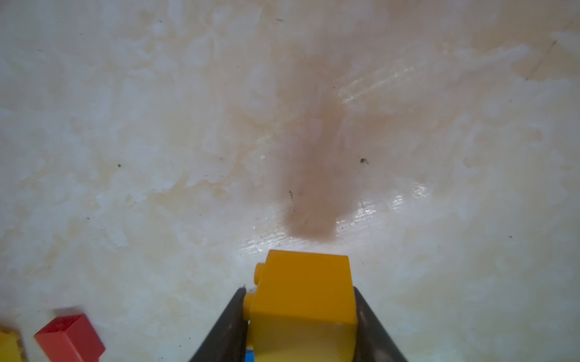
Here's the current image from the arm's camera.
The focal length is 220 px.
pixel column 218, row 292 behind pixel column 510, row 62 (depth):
0.065 m
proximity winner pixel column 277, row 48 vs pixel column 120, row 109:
pixel column 277, row 48
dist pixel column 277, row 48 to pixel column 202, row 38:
0.040 m
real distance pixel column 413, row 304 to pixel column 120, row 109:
0.215 m
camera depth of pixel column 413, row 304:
0.142 m
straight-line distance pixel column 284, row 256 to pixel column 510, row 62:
0.135 m
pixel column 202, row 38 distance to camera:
0.110 m
